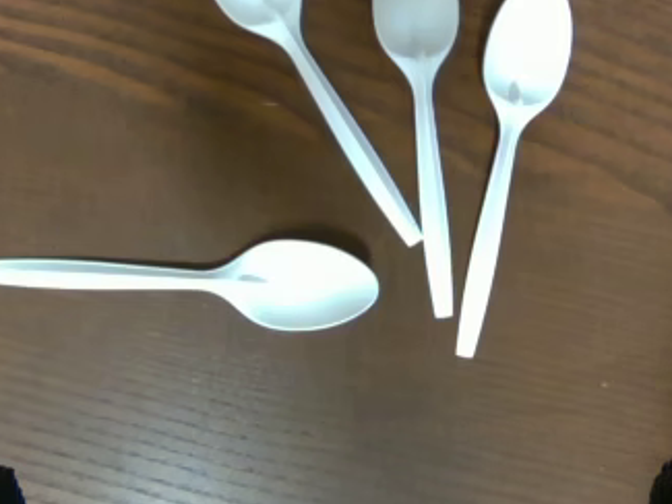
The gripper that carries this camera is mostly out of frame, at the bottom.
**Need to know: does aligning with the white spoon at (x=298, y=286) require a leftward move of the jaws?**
Yep

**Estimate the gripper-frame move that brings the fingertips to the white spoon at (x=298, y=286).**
Left: 0.013 metres; down: 0.060 metres; forward: 0.178 metres

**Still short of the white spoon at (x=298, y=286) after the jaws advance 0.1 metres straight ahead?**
Yep

